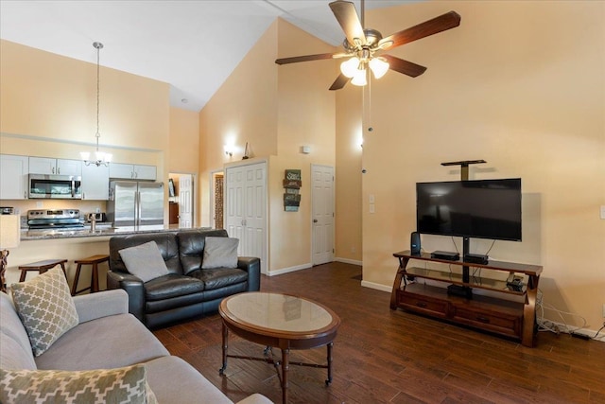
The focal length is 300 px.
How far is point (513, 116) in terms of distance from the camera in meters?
3.29

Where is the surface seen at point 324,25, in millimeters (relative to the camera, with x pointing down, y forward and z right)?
(-3293, 5504, 414)

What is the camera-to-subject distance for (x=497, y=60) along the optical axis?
3.37 metres

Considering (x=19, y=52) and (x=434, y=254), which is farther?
(x=19, y=52)

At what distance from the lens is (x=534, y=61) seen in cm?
315

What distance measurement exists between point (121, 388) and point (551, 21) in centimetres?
445

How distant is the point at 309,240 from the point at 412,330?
316 centimetres

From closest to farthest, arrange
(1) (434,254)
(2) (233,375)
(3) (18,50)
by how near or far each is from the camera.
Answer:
1. (2) (233,375)
2. (1) (434,254)
3. (3) (18,50)

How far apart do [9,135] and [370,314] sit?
6.48 m

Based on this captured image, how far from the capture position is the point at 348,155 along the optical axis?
6289 millimetres

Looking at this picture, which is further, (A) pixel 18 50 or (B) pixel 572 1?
(A) pixel 18 50

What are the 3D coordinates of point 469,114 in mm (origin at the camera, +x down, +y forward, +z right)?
(-1070, 3596, 2030)

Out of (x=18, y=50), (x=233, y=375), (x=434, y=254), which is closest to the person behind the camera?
(x=233, y=375)

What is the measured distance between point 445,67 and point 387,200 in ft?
6.12

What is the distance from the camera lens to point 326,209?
6.37 metres

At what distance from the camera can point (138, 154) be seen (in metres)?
6.54

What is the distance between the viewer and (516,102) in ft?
10.7

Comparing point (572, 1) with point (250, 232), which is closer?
point (572, 1)

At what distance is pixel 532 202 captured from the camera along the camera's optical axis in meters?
3.16

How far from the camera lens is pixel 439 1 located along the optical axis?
3.77m

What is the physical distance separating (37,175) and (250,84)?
4201 millimetres

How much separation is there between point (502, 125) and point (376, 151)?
1.59 meters

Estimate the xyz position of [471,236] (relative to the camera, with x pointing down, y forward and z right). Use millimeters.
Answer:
(376, 3266, 1865)
